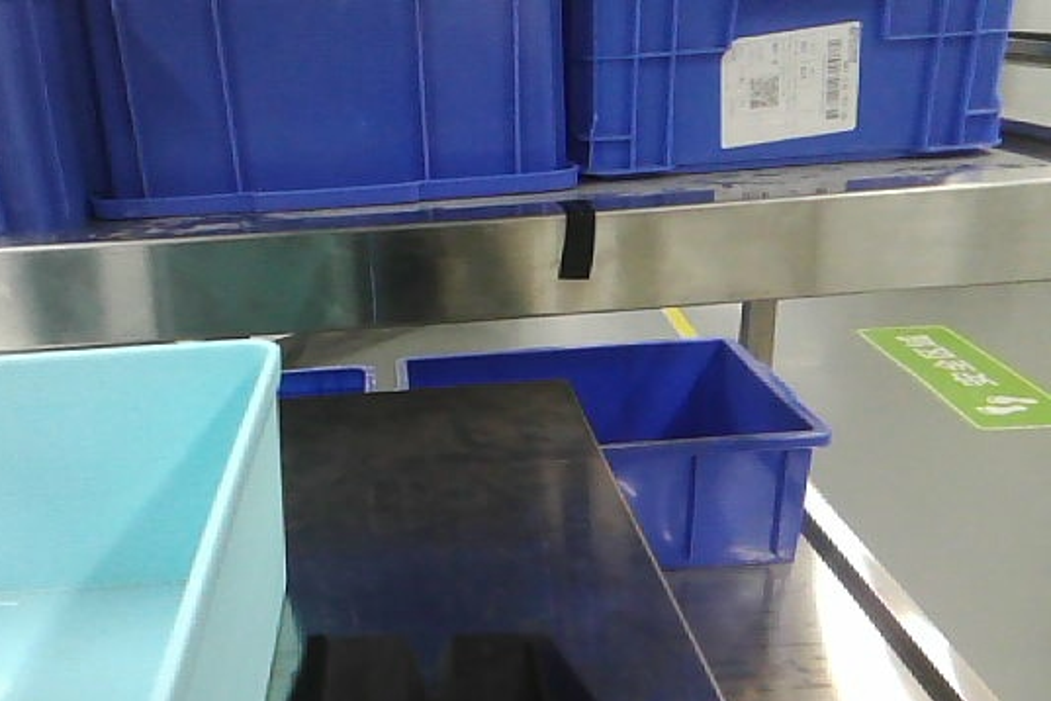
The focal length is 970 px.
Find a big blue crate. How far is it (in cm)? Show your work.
Position in the image: (648, 106)
Edge pixels: (568, 87), (997, 87)
Size in pixels = 997 - 568 = 429 px
Real size ≈ 30.8 cm
Distance from the camera = focal length · real size / size in pixels = 970 · 30.8 / 429 = 69.6 cm
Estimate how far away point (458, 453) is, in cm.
50.5
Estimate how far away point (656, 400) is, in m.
1.261
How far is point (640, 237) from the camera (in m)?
0.536
